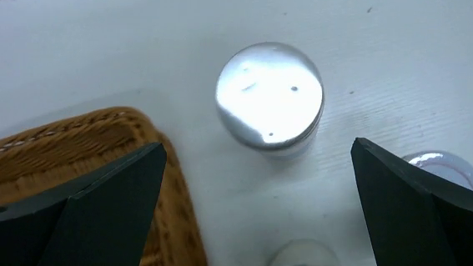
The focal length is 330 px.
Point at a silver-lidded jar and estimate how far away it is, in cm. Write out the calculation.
Pixel: (269, 94)
Opposite edges: (220, 75), (320, 118)
Size in pixels = sqrt((320 - 220)^2 + (118 - 75)^2) = 109 px
Actual size ≈ 5.8 cm
Distance = focal length * actual size / size in pixels = 330 * 5.8 / 109 = 17.6 cm
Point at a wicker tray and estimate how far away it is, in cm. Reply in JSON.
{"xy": [43, 157], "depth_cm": 30.2}
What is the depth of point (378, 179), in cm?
11.4
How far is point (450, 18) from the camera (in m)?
0.327
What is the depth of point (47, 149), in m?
0.292
